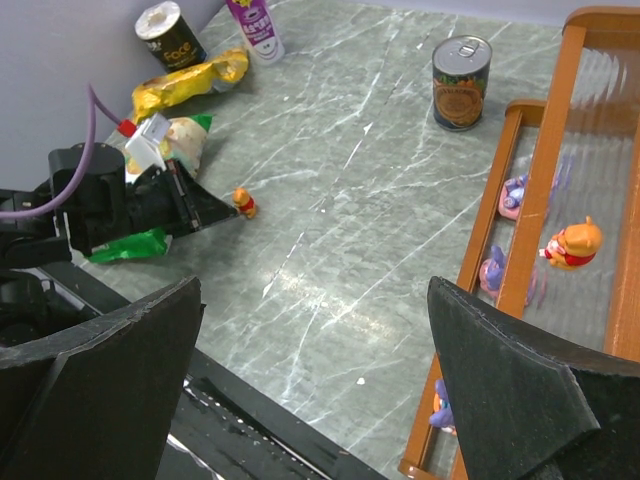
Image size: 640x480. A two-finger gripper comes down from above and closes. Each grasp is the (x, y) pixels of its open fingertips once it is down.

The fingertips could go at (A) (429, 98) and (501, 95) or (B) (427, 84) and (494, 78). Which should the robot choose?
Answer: B

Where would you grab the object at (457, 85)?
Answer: [[426, 75], [495, 71]]

